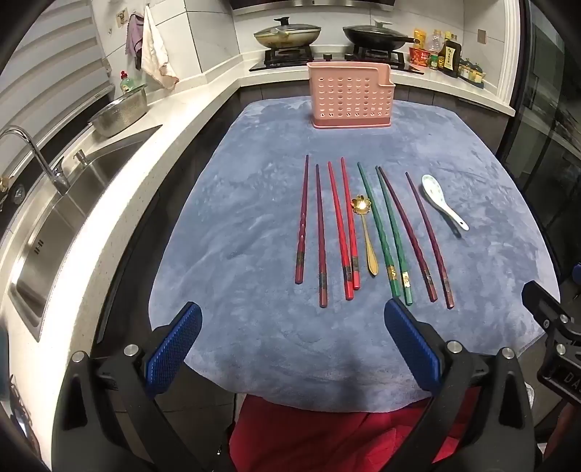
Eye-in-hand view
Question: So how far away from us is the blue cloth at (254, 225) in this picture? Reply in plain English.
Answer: 31.1 cm.

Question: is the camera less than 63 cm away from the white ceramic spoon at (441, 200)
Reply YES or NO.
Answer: YES.

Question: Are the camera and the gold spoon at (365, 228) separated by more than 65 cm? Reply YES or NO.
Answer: NO.

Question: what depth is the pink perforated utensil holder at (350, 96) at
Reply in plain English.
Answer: 38.8 cm or so.

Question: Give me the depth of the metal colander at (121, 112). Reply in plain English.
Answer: Depth: 51.3 cm.

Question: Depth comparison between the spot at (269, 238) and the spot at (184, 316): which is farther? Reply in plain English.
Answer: Farther: the spot at (269, 238)

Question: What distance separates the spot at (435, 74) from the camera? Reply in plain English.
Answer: The depth is 70.6 cm.

